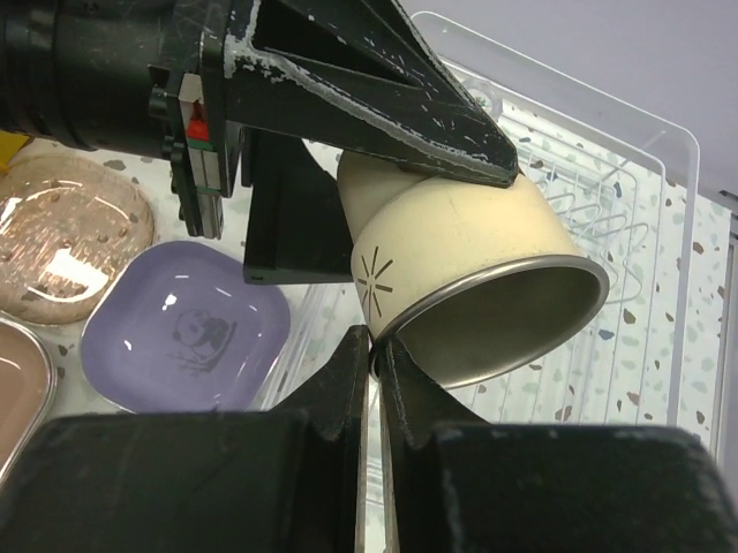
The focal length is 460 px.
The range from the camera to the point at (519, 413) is 17.6 in.
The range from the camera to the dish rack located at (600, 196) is 21.4 in.
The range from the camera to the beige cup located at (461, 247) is 4.7 in.
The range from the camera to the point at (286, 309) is 15.3 in.
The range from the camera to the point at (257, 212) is 7.8 in.
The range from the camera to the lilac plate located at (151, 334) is 15.3 in.
